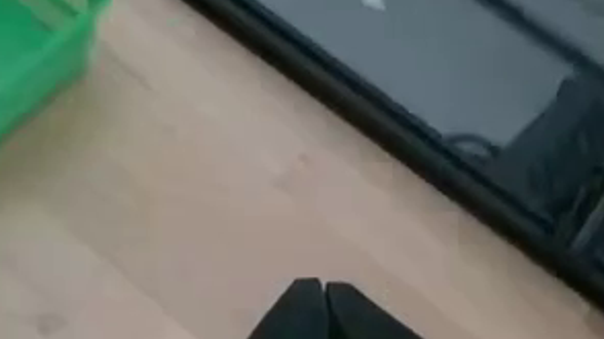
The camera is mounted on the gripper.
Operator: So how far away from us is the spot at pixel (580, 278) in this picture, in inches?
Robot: I'd estimate 15.0 inches.
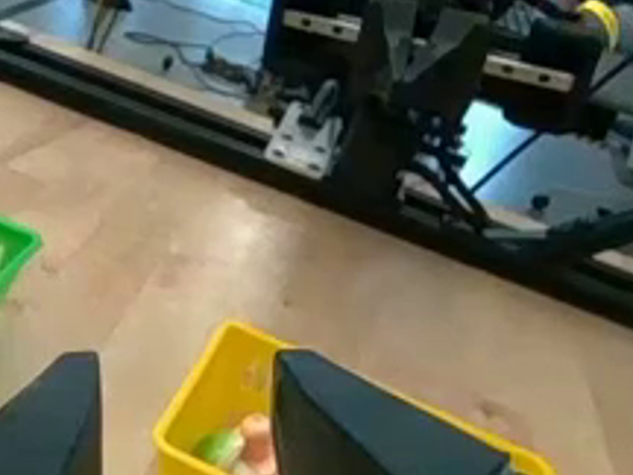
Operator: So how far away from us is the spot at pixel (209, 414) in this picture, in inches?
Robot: I'd estimate 16.5 inches.
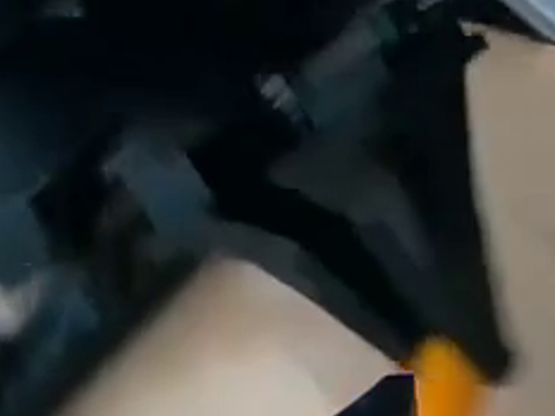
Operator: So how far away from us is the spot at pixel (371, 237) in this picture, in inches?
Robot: I'd estimate 6.6 inches.
